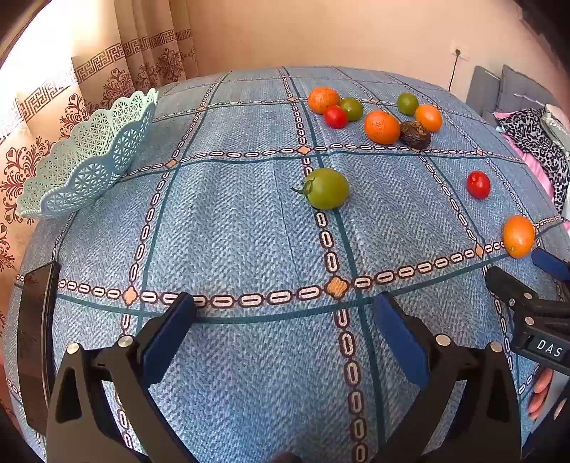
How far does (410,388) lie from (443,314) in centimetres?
4.9

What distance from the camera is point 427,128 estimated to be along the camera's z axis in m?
0.216

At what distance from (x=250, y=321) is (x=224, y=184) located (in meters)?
0.105

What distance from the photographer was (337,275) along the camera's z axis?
120 millimetres

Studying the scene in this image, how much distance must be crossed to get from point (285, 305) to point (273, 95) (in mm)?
286

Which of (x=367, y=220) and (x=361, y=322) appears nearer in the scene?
(x=361, y=322)

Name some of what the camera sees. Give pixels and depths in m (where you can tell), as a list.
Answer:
- mint basket (86,157)
- green tomato (327,189): 0.133 m

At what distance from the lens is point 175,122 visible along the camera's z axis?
24.0 centimetres

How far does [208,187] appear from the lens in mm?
161

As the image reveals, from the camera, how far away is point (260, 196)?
0.157 m

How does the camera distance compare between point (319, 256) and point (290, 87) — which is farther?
point (290, 87)

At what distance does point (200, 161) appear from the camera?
0.178m

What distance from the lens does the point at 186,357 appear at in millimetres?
93

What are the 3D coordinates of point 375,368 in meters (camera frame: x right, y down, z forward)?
(0.047, 0.068, 0.088)

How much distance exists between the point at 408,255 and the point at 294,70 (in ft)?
1.471

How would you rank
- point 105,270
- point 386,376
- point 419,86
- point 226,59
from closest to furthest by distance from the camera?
point 386,376
point 105,270
point 419,86
point 226,59

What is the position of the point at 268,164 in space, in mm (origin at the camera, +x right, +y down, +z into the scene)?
(-11, -58, 177)

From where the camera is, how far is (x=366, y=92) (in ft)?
0.929
